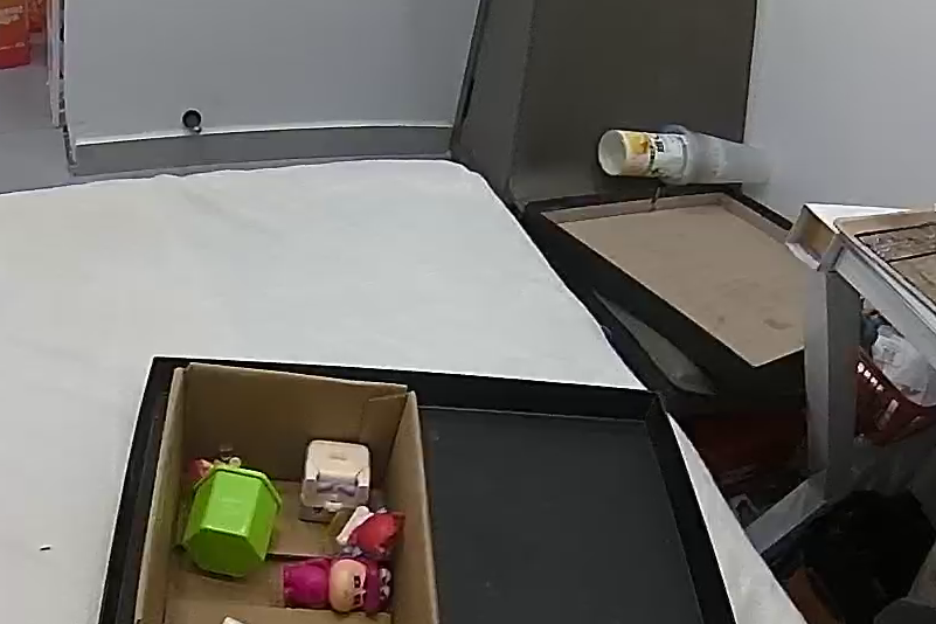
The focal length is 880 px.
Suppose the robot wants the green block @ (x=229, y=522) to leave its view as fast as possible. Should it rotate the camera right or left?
right
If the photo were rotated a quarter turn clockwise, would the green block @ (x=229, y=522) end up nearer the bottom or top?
top
